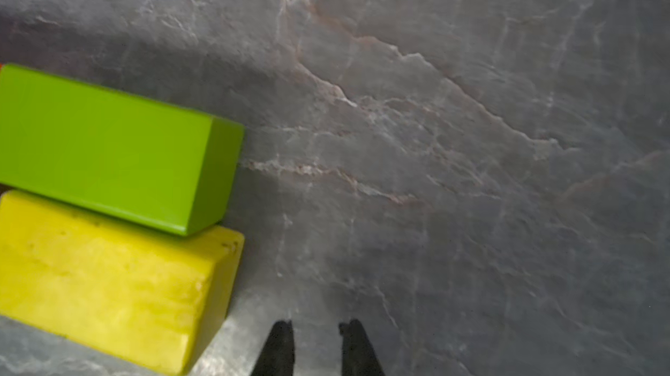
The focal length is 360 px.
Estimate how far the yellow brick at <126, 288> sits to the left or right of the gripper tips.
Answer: left by 0.047 m
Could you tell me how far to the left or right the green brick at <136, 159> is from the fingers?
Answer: left by 0.045 m
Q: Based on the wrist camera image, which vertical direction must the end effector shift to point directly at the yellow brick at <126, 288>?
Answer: up
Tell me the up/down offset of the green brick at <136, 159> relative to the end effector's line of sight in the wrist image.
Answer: up by 0.043 m
